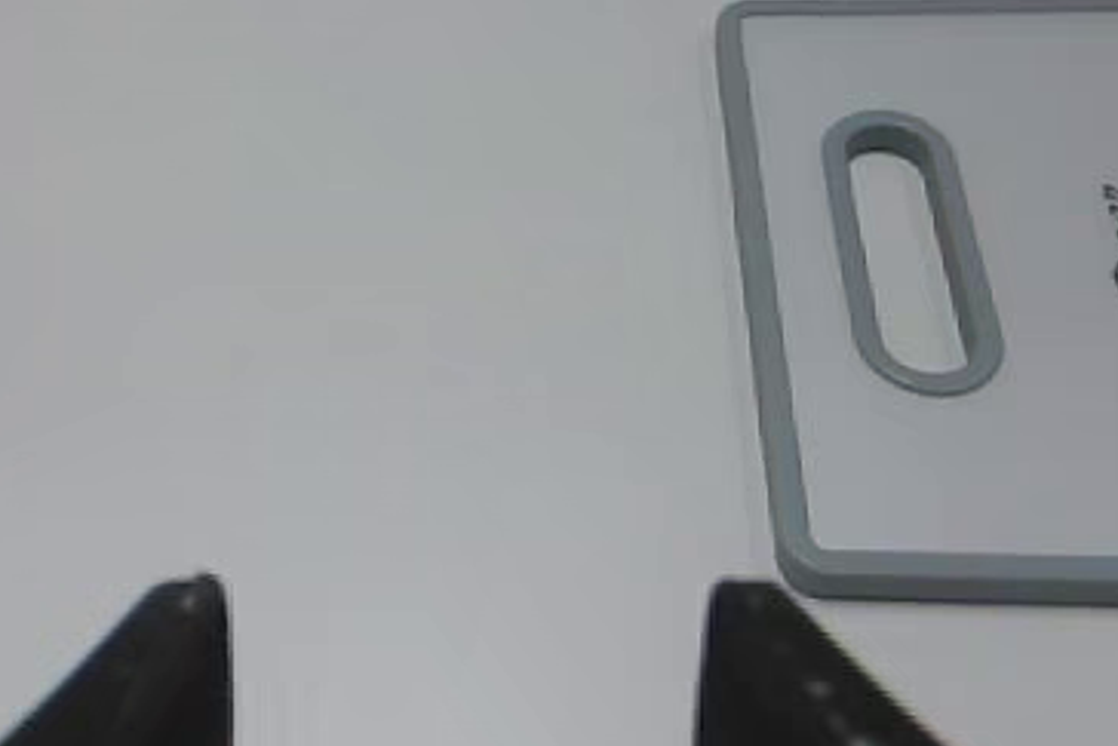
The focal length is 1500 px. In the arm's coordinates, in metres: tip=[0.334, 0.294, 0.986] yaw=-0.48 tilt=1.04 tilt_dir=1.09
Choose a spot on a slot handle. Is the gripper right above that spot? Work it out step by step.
Slot handle: pixel (913, 247)
Spot straight below the gripper: below the image
Offset right in the image ≈ 0.139 m
Offset up in the image ≈ 0.248 m
Image right, in the arm's axes = (cos(yaw), sin(yaw)) = (cos(-0.48), sin(-0.48)) = (0.887, -0.462)
Image up, in the arm's axes = (-sin(yaw), cos(yaw)) = (0.462, 0.887)
Move = offset right * image right + offset up * image up = 0.139 * (0.887, -0.462) + 0.248 * (0.462, 0.887) = (0.238, 0.156) m
New position = tip + move = (0.334, 0.294) + (0.238, 0.156) = (0.572, 0.450) m
Length of the move = sqrt(0.238^2 + 0.156^2) = 0.285 m
Lined up (within 0.02 m)? 0.285 >= 0.02, so no
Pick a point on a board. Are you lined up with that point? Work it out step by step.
Board: pixel (1045, 523)
Spot straight below the gripper: below the image
Offset right in the image ≈ 0.151 m
Offset up in the image ≈ 0.149 m
Image right, in the arm's axes = (cos(yaw), sin(yaw)) = (cos(-0.48), sin(-0.48)) = (0.887, -0.462)
Image up, in the arm's axes = (-sin(yaw), cos(yaw)) = (0.462, 0.887)
Move = offset right * image right + offset up * image up = 0.151 * (0.887, -0.462) + 0.149 * (0.462, 0.887) = (0.203, 0.062) m
New position = tip + move = (0.334, 0.294) + (0.203, 0.062) = (0.537, 0.356) m
Length of the move = sqrt(0.203^2 + 0.062^2) = 0.212 m
Lined up (within 0.02 m)? 0.212 >= 0.02, so no
